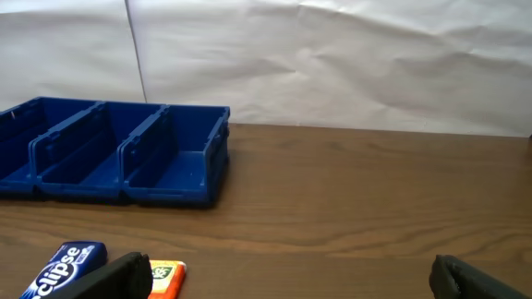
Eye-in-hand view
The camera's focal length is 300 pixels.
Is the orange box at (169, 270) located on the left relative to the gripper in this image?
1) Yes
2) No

1)

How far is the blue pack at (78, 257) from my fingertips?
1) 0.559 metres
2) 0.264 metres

2)

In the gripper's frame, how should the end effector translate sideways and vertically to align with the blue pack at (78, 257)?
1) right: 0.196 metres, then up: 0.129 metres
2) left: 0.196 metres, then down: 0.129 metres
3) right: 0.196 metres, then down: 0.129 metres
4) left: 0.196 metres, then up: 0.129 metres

2)

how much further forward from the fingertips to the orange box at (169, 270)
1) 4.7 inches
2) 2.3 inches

1)

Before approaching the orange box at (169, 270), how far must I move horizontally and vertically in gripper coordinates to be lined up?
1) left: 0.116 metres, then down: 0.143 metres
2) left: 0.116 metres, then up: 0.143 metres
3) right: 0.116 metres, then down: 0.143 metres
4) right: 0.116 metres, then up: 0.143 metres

1)

